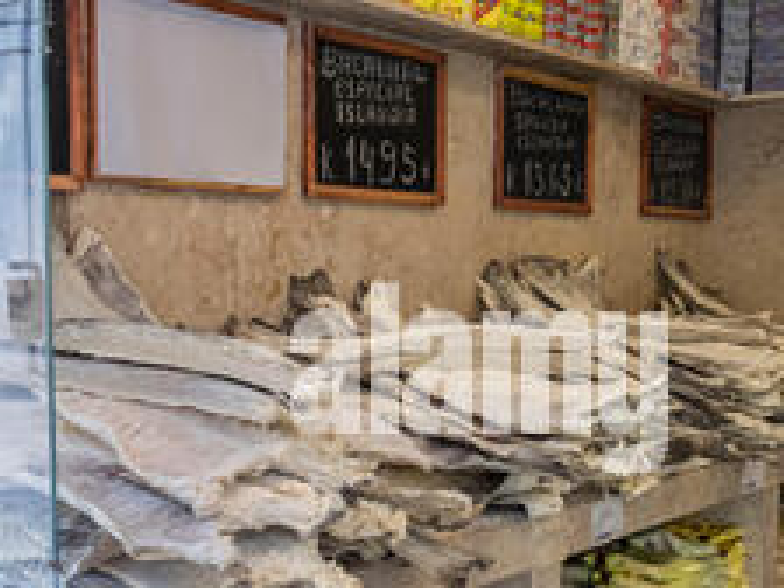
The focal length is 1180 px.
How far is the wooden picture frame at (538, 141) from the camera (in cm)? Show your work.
Edge pixels: (546, 74), (547, 213)
Real span ≈ 34.2 cm
Span in pixels = √((547 − 546)² + (213 − 74)²) = 139 px
Depth = focal length × real span ÷ span in pixels = 1180 × 34.2 ÷ 139 = 290.3 cm
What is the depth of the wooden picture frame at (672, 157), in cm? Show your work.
Edge pixels: (678, 101), (674, 218)
Real span ≈ 34.8 cm
Span in pixels = √((678 − 674)² + (218 − 101)²) = 117 px
Depth = focal length × real span ÷ span in pixels = 1180 × 34.8 ÷ 117 = 351.0 cm
